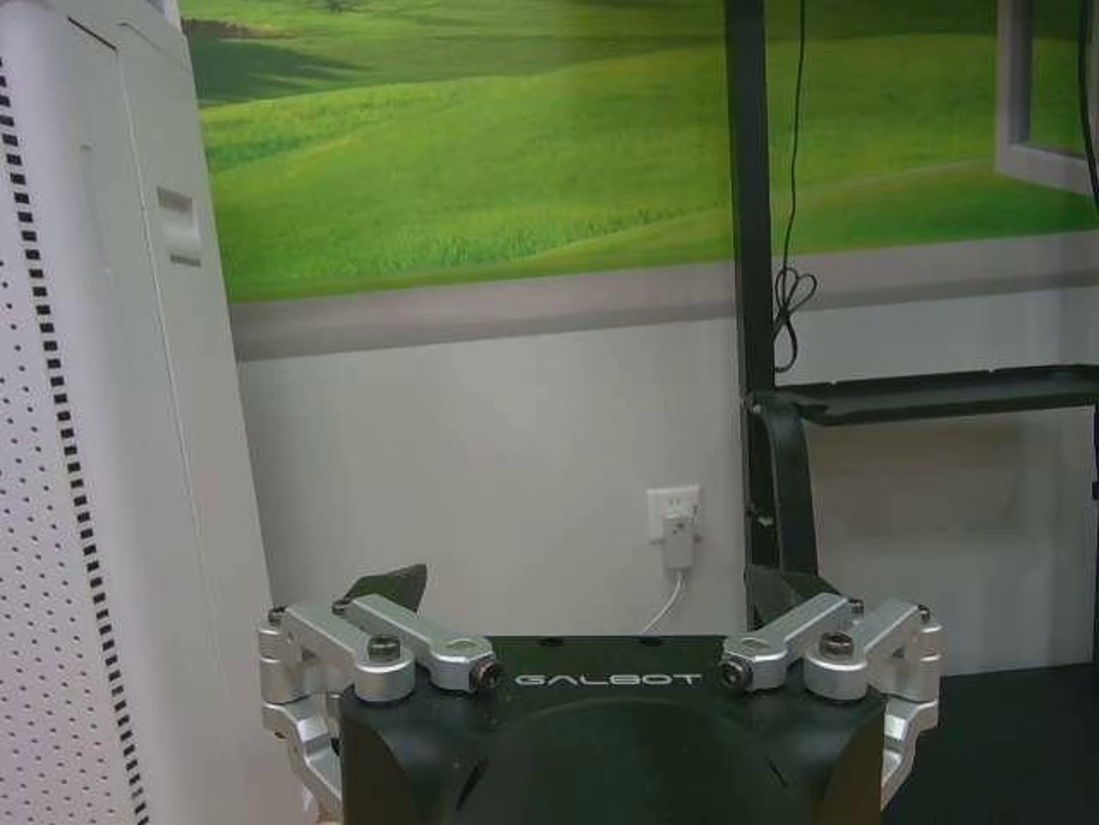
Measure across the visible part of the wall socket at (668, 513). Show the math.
True size ≈ 8.0 cm
Edge pixels: (648, 513), (699, 513)
Size in the image = 699 - 648 = 51 px
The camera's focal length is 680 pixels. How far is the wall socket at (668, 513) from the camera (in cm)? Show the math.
Depth = focal length * true size / size in the image = 680 * 8.0 / 51 = 106.7 cm
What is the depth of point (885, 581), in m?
1.099
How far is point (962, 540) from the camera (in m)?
1.094
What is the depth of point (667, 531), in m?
1.047
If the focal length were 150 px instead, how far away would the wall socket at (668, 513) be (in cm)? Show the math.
Depth = focal length * true size / size in the image = 150 * 8.0 / 51 = 23.5 cm
